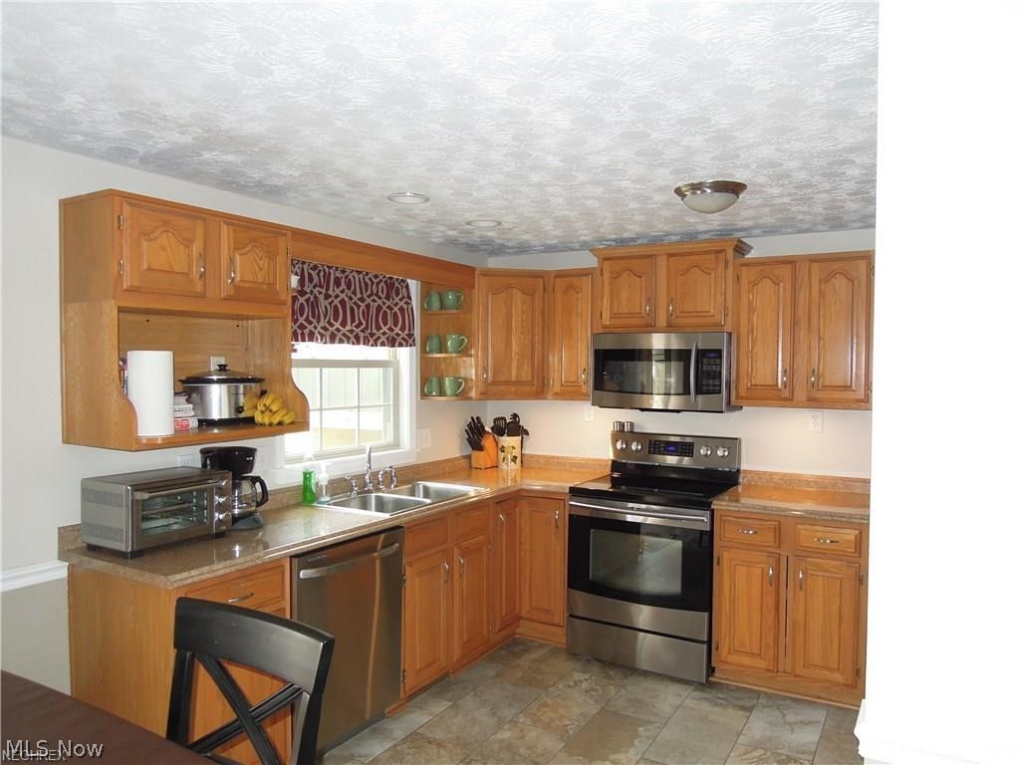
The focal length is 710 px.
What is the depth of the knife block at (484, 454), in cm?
448.2
